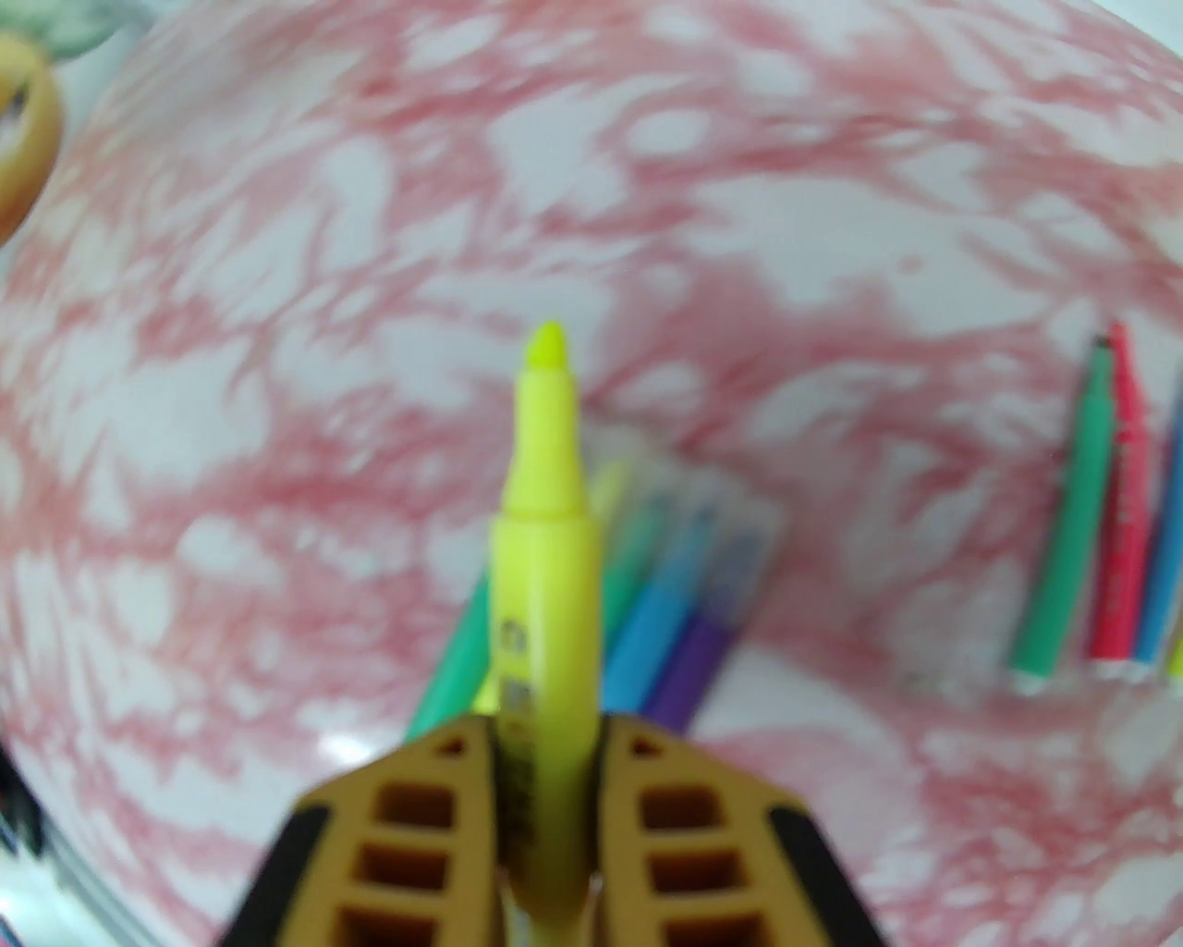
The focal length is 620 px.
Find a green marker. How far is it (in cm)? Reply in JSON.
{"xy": [1054, 577], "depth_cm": 13.3}
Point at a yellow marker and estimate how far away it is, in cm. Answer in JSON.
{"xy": [543, 563], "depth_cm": 7.4}
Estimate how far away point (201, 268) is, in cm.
27.0
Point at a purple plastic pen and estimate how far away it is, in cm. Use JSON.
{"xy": [745, 554], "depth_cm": 16.3}
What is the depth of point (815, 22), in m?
0.205
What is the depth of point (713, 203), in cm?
19.9
